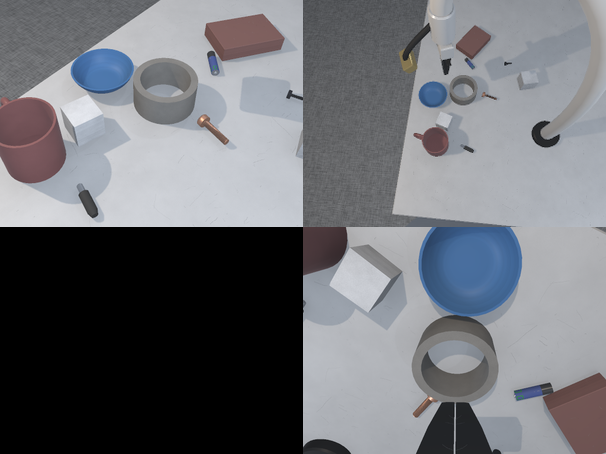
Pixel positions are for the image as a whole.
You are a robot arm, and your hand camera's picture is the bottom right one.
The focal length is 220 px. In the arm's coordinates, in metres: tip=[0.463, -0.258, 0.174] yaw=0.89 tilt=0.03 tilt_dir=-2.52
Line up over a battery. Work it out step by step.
Battery: pixel (533, 391)
Going straight down, the gripper lands at: (460, 314)
Error right in the image ~ 0.101 m
Error up in the image ~ -0.114 m
Image right, in the arm's axes = (cos(yaw), sin(yaw)) = (cos(0.89), sin(0.89)) = (0.629, 0.777)
Image up, in the arm's axes = (-sin(yaw), cos(yaw)) = (-0.777, 0.629)
Move = error right * image right + error up * image up = 0.101 * (0.629, 0.777) + (-0.114) * (-0.777, 0.629) = (0.152, 0.007) m
New position = tip + move = (0.463, -0.258) + (0.152, 0.007) = (0.615, -0.251) m
Distance to move = sqrt(0.152**2 + 0.007**2) = 0.152 m
Lined up before moving (within 0.02 m)? 0.152 >= 0.02, so no
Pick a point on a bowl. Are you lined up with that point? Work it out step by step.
Bowl: pixel (470, 267)
Going straight down, the gripper lands at: (460, 314)
Error right in the image ~ 0.010 m
Error up in the image ~ 0.045 m
Image right, in the arm's axes = (cos(yaw), sin(yaw)) = (cos(0.89), sin(0.89)) = (0.629, 0.777)
Image up, in the arm's axes = (-sin(yaw), cos(yaw)) = (-0.777, 0.629)
Move = error right * image right + error up * image up = 0.010 * (0.629, 0.777) + 0.045 * (-0.777, 0.629) = (-0.029, 0.036) m
New position = tip + move = (0.463, -0.258) + (-0.029, 0.036) = (0.434, -0.222) m
Distance to move = sqrt((-0.029)**2 + 0.036**2) = 0.046 m
Lined up (within 0.02 m)? 0.046 >= 0.02, so no
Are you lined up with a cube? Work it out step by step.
Cube: pixel (365, 276)
Going straight down, the gripper lands at: (460, 314)
Error right in the image ~ -0.091 m
Error up in the image ~ 0.042 m
Image right, in the arm's axes = (cos(yaw), sin(yaw)) = (cos(0.89), sin(0.89)) = (0.629, 0.777)
Image up, in the arm's axes = (-sin(yaw), cos(yaw)) = (-0.777, 0.629)
Move = error right * image right + error up * image up = -0.091 * (0.629, 0.777) + 0.042 * (-0.777, 0.629) = (-0.090, -0.044) m
New position = tip + move = (0.463, -0.258) + (-0.090, -0.044) = (0.373, -0.302) m
Distance to move = sqrt((-0.090)**2 + (-0.044)**2) = 0.100 m
Lined up (within 0.02 m)? 0.100 >= 0.02, so no
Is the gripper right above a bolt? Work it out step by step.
Bolt: pixel (423, 406)
Going straight down, the gripper lands at: (460, 314)
Error right in the image ~ -0.049 m
Error up in the image ~ -0.146 m
Image right, in the arm's axes = (cos(yaw), sin(yaw)) = (cos(0.89), sin(0.89)) = (0.629, 0.777)
Image up, in the arm's axes = (-sin(yaw), cos(yaw)) = (-0.777, 0.629)
Move = error right * image right + error up * image up = -0.049 * (0.629, 0.777) + (-0.146) * (-0.777, 0.629) = (0.083, -0.130) m
New position = tip + move = (0.463, -0.258) + (0.083, -0.130) = (0.546, -0.388) m
Distance to move = sqrt(0.083**2 + (-0.130)**2) = 0.154 m
Lined up (within 0.02 m)? 0.154 >= 0.02, so no
